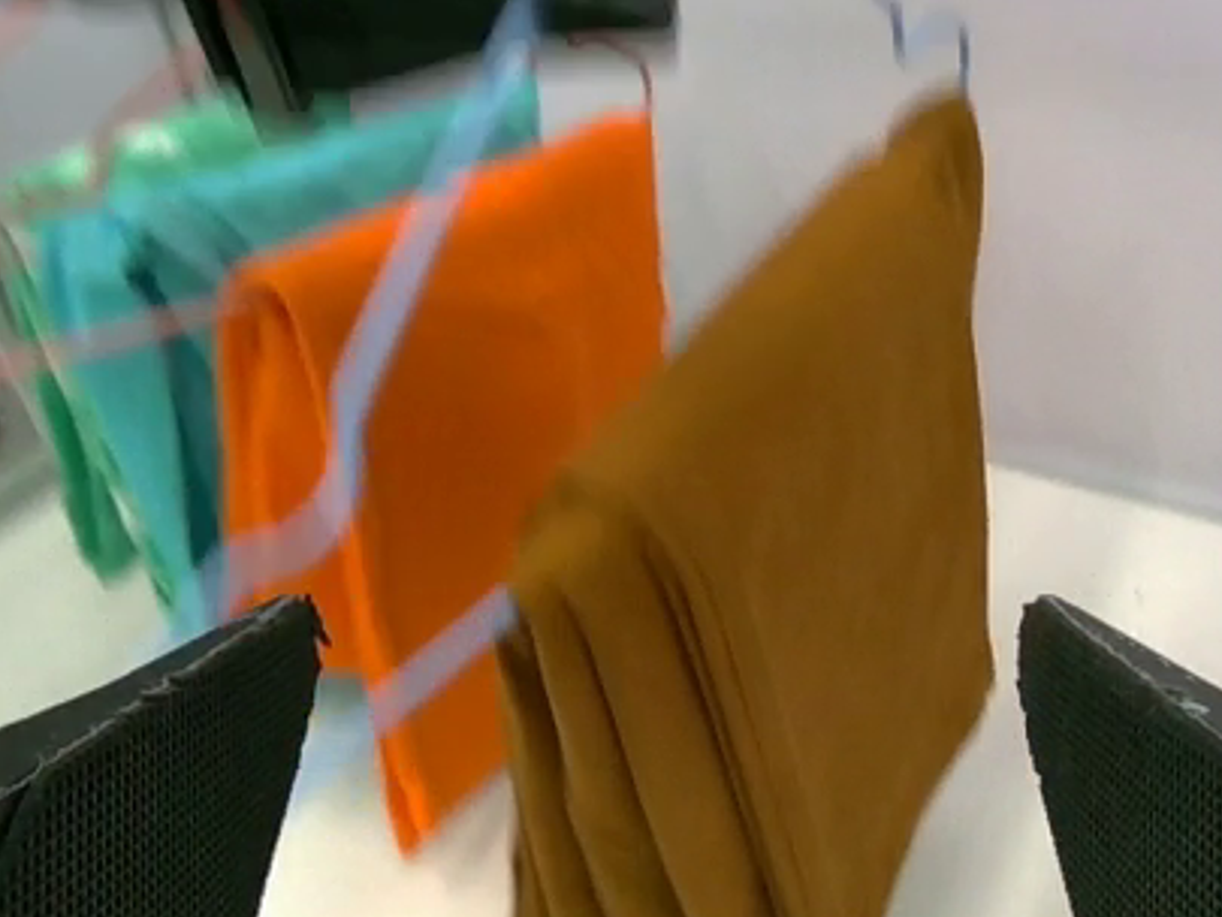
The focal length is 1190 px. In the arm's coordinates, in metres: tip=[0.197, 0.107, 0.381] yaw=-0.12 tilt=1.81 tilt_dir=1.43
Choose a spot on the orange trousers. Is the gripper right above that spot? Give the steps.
Orange trousers: at (466, 405)
Where the gripper would land: below the picture
Offset right in the picture ≈ -0.093 m
Offset up in the picture ≈ 0.300 m
Picture right, in the arm's axes = (cos(yaw), sin(yaw)) = (cos(-0.12), sin(-0.12)) = (0.993, -0.120)
Picture up, in the arm's axes = (-sin(yaw), cos(yaw)) = (0.120, 0.993)
Move = offset right · picture right + offset up · picture up = -0.093 · (0.993, -0.120) + 0.300 · (0.120, 0.993) = (-0.056, 0.309) m
Goal = tip + move = (0.197, 0.107) + (-0.056, 0.309) = (0.141, 0.416) m
Distance to move = √((-0.056)² + 0.309²) = 0.314 m
Lined up (within 0.02 m)? 0.314 ≥ 0.02, so no
